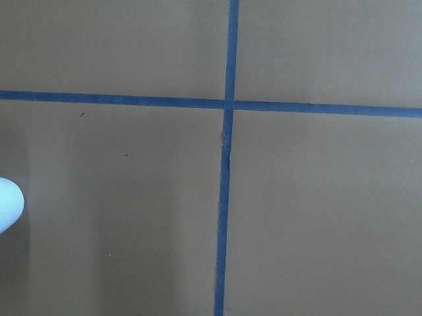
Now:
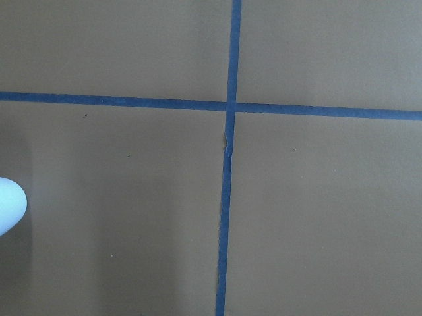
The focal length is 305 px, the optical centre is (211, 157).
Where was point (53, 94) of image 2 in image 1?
[49, 93]
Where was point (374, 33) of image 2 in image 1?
[373, 30]
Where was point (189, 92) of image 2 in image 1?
[187, 90]
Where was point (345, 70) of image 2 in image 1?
[344, 67]
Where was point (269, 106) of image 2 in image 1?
[267, 104]
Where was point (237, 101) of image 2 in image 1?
[235, 98]
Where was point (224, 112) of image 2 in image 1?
[222, 110]
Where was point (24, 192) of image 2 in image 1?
[21, 191]
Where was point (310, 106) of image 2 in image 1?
[309, 103]
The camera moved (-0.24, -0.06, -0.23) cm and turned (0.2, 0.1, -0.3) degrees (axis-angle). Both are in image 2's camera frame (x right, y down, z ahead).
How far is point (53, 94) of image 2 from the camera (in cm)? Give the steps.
In image 1: (49, 93)
Lens distortion: small
With the camera's turn undone = (49, 93) rotated by (-0.2, -0.1, 0.3) degrees = (49, 93)
Parallax in x = 49 − 53 = -4 px, too small to triangulate
Depth ≈ 33.4 cm
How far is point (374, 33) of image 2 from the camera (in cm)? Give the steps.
In image 1: (373, 30)
Lens distortion: small
With the camera's turn undone = (373, 30) rotated by (-0.2, -0.1, 0.3) degrees = (373, 32)
Parallax in x = 373 − 374 = -1 px, too small to triangulate
Depth ≈ 33.0 cm
